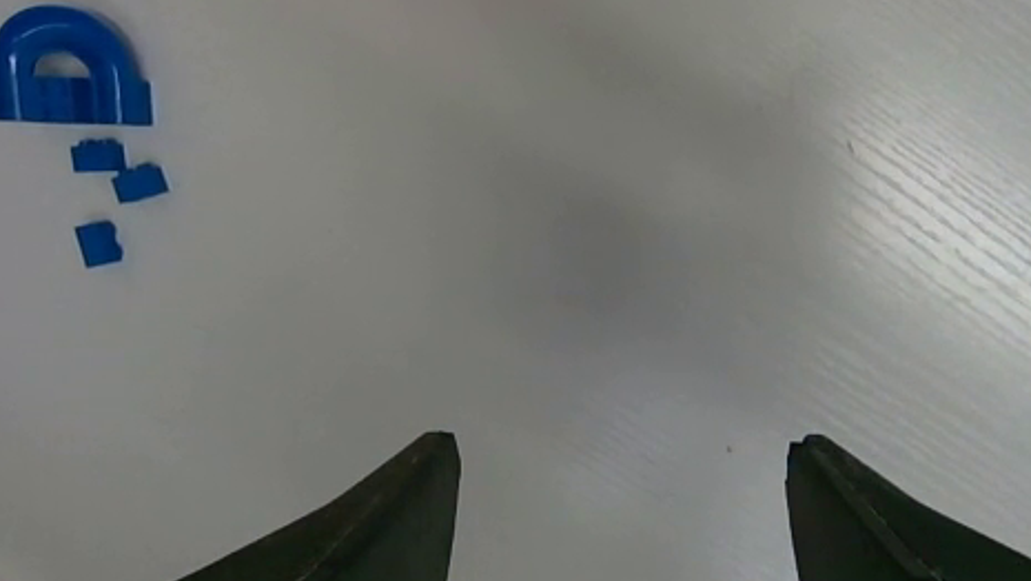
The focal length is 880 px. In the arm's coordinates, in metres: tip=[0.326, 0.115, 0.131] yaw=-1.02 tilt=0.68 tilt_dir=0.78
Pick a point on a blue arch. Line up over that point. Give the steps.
Blue arch: pixel (111, 96)
Spot straight below the gripper: (704, 301)
Gap right in the image: about -0.206 m
Gap up in the image: about 0.070 m
Image right, in the arm's axes = (cos(yaw), sin(yaw)) = (cos(-1.02), sin(-1.02)) = (0.523, -0.852)
Image up, in the arm's axes = (-sin(yaw), cos(yaw)) = (0.852, 0.523)
Move = gap right * image right + gap up * image up = -0.206 * (0.523, -0.852) + 0.070 * (0.852, 0.523) = (-0.048, 0.212) m
New position = tip + move = (0.326, 0.115) + (-0.048, 0.212) = (0.278, 0.327) m
Length of the move = sqrt((-0.048)^2 + 0.212^2) = 0.217 m
Lined up before the move (within 0.02 m)? 0.217 >= 0.02, so no
